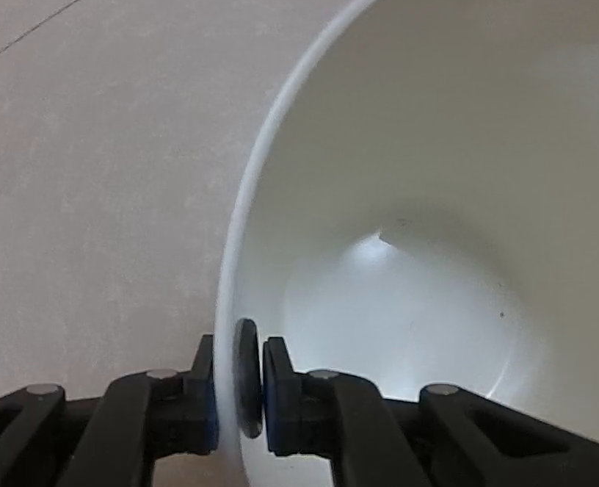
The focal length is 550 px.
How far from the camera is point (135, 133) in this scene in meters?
0.396

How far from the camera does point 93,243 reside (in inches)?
15.15

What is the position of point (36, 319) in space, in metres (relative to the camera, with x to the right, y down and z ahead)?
(-0.198, 0.059, 0.376)

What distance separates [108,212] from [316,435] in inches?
12.87

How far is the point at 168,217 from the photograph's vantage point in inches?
15.31

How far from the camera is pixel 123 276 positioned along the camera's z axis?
0.383 m

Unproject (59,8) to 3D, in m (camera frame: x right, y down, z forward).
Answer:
(-0.204, -0.204, 0.407)

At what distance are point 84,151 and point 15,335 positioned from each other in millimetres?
153

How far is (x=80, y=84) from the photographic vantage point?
1.309 feet

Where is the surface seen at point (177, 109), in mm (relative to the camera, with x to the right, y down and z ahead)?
(-92, -102, 399)

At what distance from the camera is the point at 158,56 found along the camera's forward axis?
40.4 cm

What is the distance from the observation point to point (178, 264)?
38.5 cm

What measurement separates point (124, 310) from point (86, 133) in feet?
0.462

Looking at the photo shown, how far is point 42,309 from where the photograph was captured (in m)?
0.377

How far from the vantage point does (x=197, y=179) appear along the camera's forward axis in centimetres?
39.3

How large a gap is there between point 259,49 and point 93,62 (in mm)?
135

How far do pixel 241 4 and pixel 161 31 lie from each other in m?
0.069

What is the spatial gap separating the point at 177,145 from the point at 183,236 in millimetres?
69
